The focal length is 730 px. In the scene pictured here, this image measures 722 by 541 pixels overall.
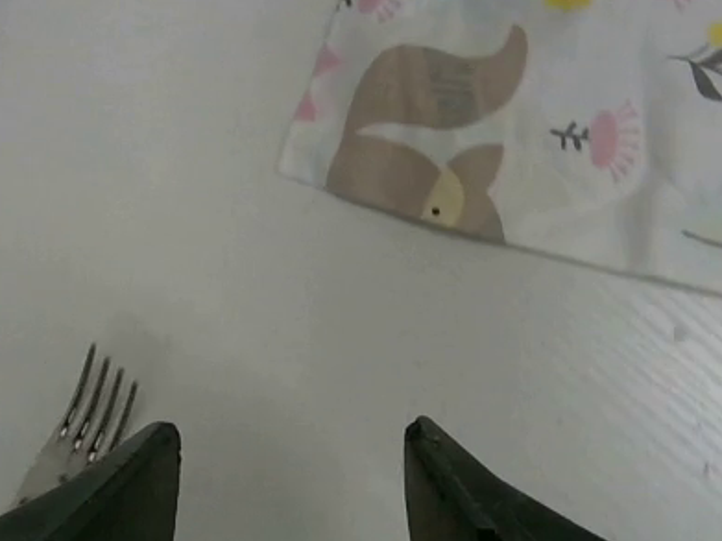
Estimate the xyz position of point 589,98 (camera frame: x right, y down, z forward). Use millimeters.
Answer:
(71, -53, 236)

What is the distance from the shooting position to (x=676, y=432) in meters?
0.212

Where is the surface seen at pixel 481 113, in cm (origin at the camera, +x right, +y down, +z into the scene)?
(3.8, -4.9, 24.0)

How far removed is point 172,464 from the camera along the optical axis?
0.444 feet

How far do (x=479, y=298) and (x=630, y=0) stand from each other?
10.4 centimetres

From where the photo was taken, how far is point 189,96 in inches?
10.14

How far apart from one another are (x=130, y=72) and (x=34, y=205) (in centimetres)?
5.9

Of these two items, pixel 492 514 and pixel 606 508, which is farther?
pixel 606 508

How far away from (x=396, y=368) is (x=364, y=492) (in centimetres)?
4.0

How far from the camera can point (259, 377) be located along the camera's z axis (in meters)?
0.234

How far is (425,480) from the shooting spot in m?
0.115

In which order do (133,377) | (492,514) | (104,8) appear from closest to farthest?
(492,514) < (133,377) < (104,8)

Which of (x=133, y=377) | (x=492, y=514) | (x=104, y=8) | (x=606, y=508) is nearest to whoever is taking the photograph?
(x=492, y=514)

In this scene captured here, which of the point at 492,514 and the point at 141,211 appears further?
the point at 141,211

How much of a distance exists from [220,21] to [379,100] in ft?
0.215

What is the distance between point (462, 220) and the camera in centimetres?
23.4

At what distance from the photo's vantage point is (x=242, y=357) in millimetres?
236

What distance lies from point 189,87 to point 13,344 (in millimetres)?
110

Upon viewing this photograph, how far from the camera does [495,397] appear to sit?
22.2cm

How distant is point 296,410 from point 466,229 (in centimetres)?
7.8

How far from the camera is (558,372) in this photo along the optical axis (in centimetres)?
22.1

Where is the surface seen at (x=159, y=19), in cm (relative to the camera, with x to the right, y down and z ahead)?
(-7.2, -9.0, 26.6)
